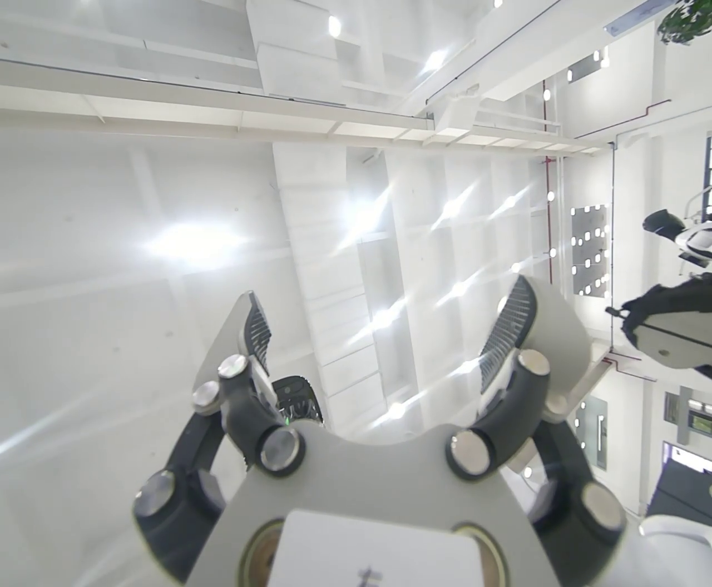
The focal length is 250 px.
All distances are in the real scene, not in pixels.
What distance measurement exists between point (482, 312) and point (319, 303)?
140.89 inches

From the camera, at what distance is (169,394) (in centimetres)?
239.5

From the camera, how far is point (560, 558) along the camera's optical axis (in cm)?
5.9

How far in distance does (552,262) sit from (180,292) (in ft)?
23.374

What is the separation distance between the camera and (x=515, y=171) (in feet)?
16.490

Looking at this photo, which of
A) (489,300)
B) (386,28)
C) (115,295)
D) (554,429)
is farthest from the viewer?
(489,300)

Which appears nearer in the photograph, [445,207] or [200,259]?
[200,259]

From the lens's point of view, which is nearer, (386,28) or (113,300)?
(113,300)

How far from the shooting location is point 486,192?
4.666 metres

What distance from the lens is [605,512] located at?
2.42 inches

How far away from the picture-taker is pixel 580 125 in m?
5.098

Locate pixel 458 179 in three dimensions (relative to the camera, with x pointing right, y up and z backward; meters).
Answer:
(1.383, 1.618, -4.204)

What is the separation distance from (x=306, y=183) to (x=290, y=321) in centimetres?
158.3

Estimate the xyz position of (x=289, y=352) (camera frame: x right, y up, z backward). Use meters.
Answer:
(-1.040, -0.922, -2.920)

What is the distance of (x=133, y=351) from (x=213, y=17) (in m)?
3.180

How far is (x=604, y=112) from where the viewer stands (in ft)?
15.710

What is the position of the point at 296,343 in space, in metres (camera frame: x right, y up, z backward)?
(-0.973, -0.833, -2.981)

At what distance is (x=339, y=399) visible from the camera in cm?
314.9

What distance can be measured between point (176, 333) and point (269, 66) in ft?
8.431

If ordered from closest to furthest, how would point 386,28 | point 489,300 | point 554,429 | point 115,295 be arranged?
point 554,429 < point 115,295 < point 386,28 < point 489,300

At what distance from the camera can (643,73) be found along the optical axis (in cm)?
434.5

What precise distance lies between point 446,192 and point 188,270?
359.6 cm

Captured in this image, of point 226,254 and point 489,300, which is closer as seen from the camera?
point 226,254
